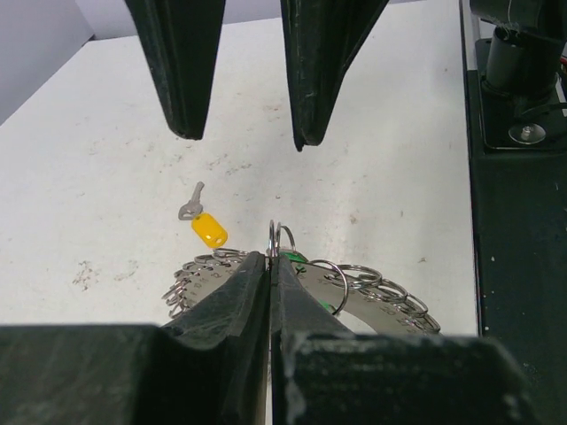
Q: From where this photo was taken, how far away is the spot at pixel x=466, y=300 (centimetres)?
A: ~27.6 cm
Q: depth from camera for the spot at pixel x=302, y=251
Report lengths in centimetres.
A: ~33.6 cm
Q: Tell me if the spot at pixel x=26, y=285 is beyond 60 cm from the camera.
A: No
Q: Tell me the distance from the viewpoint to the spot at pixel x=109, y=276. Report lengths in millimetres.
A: ~367 mm
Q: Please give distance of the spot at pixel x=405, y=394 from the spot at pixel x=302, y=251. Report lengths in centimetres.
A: ~30.6 cm
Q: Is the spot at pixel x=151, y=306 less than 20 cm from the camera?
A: No
